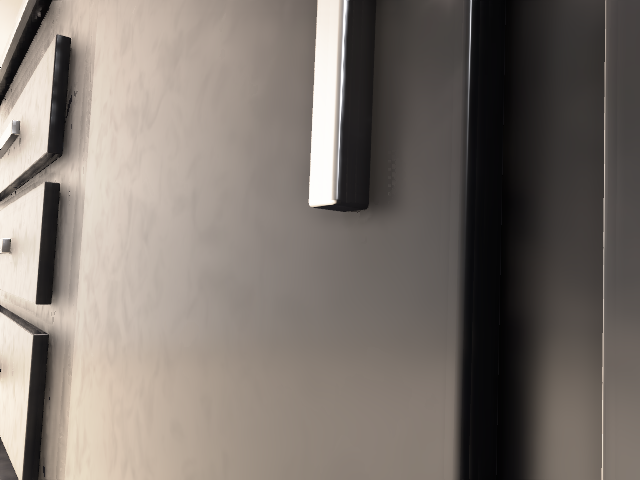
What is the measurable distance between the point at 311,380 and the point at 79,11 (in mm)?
731

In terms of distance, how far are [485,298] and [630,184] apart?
5.6 centimetres

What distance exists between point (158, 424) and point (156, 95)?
8.93 inches

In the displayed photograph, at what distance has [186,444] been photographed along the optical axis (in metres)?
0.30

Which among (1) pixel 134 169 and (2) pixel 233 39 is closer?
(2) pixel 233 39

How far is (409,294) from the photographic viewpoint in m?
0.17

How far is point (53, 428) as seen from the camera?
687 millimetres

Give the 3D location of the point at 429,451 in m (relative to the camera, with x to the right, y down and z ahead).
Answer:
(0.033, 0.064, 0.162)

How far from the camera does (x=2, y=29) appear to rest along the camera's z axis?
2.20 metres

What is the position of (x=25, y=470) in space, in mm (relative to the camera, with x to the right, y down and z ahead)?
(-394, 308, 721)

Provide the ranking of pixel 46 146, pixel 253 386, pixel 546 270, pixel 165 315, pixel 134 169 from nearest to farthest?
pixel 546 270 → pixel 253 386 → pixel 165 315 → pixel 134 169 → pixel 46 146

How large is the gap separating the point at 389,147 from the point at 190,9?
22.6 centimetres

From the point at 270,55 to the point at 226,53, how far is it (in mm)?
51

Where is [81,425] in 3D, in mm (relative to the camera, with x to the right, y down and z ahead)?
(-217, 169, 492)

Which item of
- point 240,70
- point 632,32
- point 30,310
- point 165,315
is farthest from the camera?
point 30,310

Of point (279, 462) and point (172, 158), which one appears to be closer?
point (279, 462)

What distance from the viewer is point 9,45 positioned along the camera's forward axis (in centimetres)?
115.9

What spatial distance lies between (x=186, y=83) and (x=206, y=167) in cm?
7.1

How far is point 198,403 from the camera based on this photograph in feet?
0.97

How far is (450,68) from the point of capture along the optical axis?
0.17 m

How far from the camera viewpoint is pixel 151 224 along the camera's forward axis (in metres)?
0.38

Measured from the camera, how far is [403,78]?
0.18 meters

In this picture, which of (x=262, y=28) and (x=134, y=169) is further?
(x=134, y=169)
